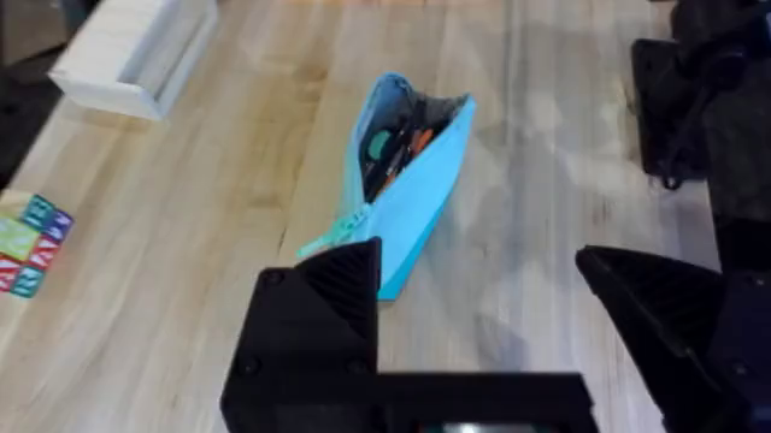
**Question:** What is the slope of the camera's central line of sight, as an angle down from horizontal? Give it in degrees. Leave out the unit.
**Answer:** 64

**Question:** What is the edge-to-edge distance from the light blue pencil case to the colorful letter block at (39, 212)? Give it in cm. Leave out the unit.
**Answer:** 26

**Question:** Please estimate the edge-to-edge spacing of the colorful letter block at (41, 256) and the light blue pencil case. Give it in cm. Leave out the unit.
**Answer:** 27

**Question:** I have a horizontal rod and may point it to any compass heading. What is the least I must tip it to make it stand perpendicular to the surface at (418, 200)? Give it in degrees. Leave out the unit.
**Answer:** 21

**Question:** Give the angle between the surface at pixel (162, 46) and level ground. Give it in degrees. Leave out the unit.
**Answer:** 58

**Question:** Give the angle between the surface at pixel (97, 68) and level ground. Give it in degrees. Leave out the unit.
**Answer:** 1

